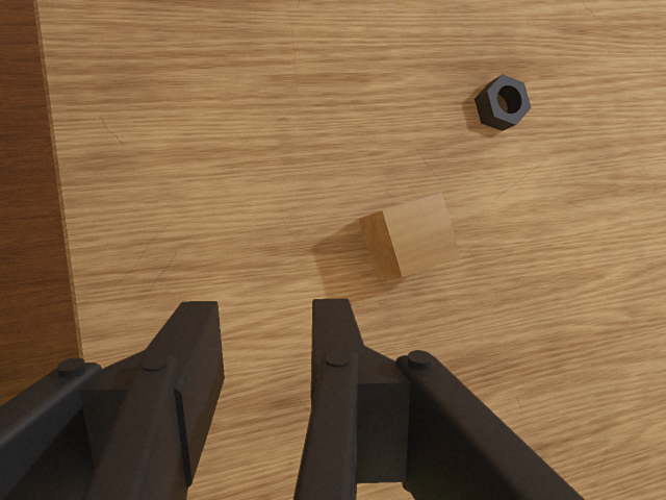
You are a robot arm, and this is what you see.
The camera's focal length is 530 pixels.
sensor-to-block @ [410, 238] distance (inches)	10
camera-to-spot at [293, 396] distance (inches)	10
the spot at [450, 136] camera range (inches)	12
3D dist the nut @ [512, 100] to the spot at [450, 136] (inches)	2
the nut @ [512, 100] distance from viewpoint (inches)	12
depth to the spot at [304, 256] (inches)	11
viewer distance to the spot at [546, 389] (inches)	12
